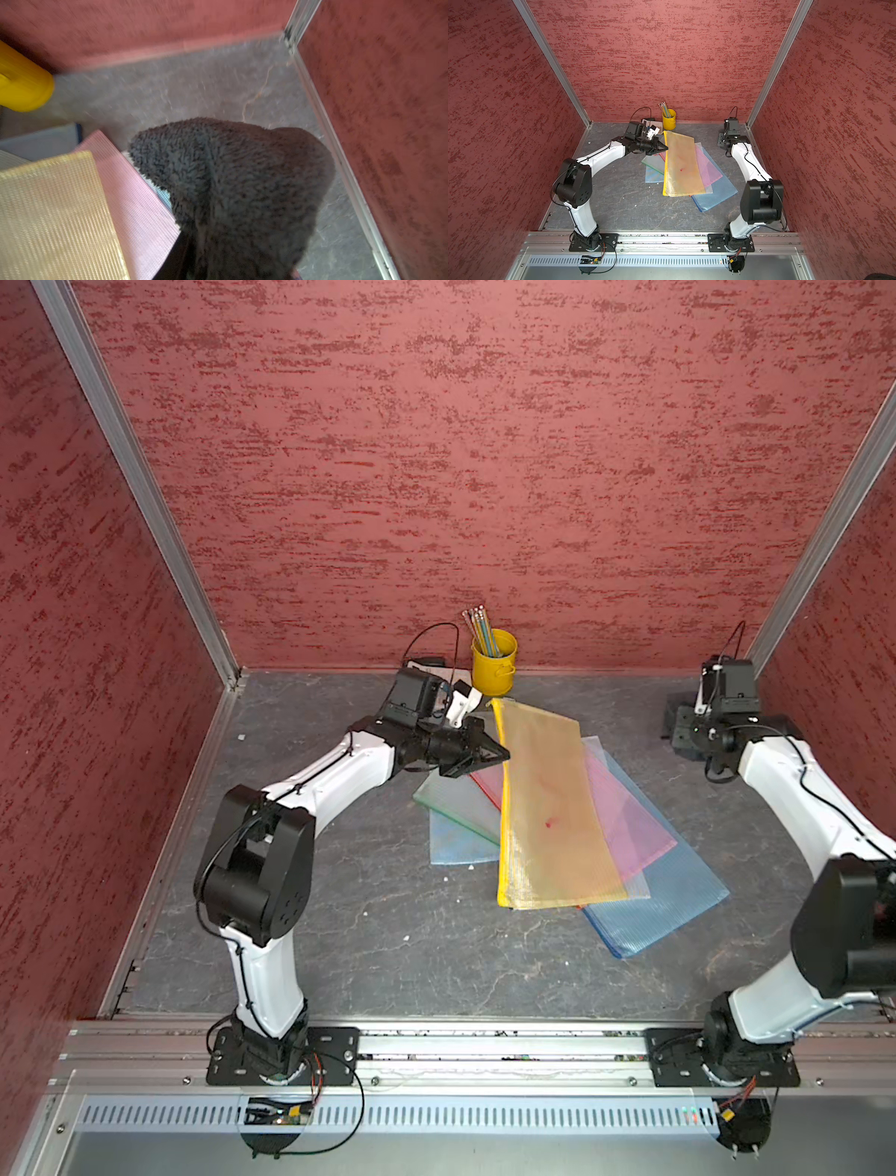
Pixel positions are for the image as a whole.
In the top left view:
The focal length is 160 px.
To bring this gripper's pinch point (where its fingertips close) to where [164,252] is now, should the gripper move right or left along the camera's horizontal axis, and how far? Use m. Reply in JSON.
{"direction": "left", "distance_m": 0.090}

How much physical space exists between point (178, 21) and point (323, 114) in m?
0.355

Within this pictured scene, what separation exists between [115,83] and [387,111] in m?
0.488

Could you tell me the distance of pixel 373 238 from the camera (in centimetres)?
27.0

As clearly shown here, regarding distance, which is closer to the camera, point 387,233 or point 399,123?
point 399,123

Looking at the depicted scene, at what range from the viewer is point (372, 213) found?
283mm

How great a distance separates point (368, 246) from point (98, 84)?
0.577m

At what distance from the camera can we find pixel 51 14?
255mm

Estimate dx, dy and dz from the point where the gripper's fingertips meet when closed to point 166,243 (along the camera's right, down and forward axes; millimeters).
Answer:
(-89, 106, 155)

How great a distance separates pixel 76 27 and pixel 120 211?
1.022 feet

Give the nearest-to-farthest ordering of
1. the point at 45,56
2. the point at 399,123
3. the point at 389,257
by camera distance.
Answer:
the point at 399,123 < the point at 389,257 < the point at 45,56

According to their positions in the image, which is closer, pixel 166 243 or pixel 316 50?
pixel 166 243

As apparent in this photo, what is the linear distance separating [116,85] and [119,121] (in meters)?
0.079

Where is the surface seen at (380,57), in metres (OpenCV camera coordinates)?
(0.232, -0.111, 0.229)

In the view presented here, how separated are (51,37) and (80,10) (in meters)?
0.083

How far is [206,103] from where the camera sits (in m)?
0.324

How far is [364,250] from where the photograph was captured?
0.853ft

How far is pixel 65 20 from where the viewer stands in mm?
267

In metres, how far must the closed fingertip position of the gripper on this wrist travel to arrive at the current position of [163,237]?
0.208

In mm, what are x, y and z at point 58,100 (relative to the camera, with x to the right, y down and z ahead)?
(-328, -72, 315)

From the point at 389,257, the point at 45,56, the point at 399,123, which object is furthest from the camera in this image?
the point at 45,56

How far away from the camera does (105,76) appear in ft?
1.096

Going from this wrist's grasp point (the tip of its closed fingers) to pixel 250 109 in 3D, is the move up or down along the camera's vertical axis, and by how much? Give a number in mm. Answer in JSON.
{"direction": "up", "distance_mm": 106}

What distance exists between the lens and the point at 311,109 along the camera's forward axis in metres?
0.329

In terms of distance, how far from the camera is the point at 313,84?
13.85 inches

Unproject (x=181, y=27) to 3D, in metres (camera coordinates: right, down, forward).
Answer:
(-0.085, -0.219, 0.332)

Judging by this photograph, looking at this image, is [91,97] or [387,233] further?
[91,97]
